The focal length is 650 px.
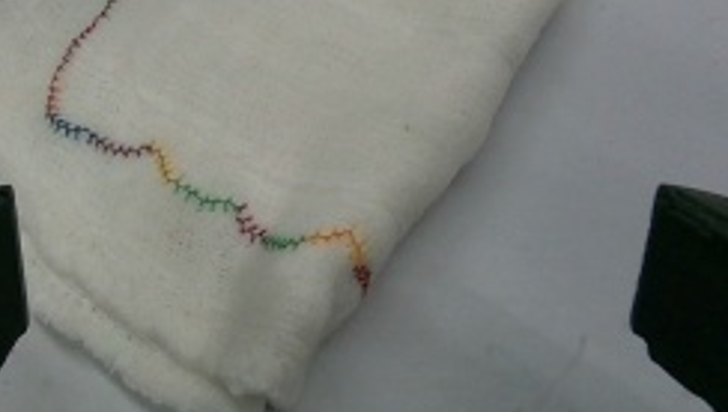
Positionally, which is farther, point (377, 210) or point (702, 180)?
point (702, 180)

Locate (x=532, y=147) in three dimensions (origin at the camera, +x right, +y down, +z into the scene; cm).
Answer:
(3.8, -1.4, 15.5)

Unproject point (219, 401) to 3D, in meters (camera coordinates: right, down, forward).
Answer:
(-0.028, 0.037, 0.123)

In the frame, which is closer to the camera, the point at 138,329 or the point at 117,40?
the point at 138,329

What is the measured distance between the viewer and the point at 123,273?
0.128 meters

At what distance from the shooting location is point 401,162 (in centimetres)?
13.3

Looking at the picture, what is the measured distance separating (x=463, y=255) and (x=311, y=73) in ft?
0.170

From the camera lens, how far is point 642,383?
131 mm

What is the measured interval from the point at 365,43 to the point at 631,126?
2.52 inches

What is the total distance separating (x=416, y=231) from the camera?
0.477 feet

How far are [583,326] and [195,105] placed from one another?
0.303ft

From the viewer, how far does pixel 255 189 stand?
0.133m

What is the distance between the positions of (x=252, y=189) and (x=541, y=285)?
0.204ft

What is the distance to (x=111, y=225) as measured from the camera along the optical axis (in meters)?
0.132

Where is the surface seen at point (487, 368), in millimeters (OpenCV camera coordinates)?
(23, 31, 132)

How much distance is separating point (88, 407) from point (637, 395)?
105mm

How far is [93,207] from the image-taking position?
0.134 metres

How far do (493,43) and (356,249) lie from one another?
0.190 feet

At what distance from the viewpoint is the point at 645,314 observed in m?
0.093

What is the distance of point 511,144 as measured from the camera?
156 millimetres
